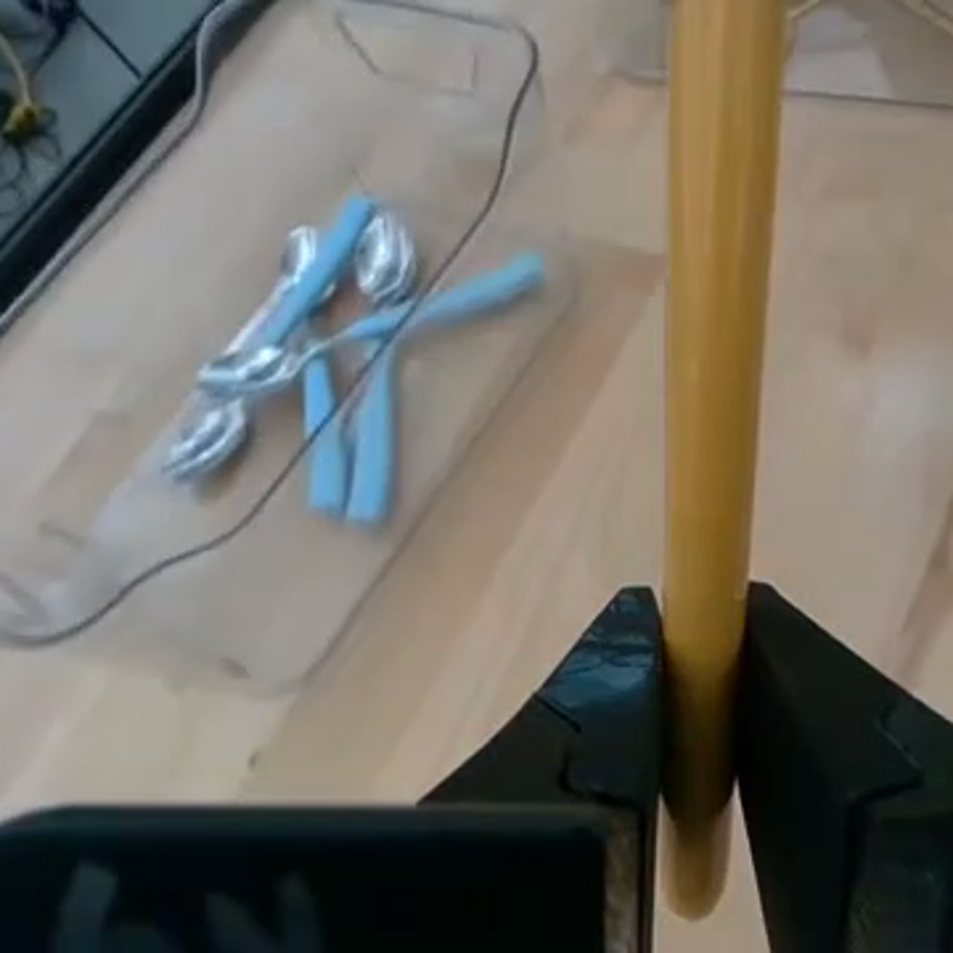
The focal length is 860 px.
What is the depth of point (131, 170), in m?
0.51
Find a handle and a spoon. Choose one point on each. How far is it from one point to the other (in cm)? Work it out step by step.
Handle: pixel (334, 250), depth ≈ 40.4 cm
Spoon: pixel (387, 263), depth ≈ 39.8 cm
Difference in the image plane ≈ 2.8 cm
Depth difference = 40.4 − 39.8 = 0.6 cm
Straight-line distance = √(difference in the image plane² + depth difference²) = √(2.8² + 0.6²) = 2.9 cm
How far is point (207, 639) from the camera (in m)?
0.34
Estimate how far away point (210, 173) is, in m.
0.49
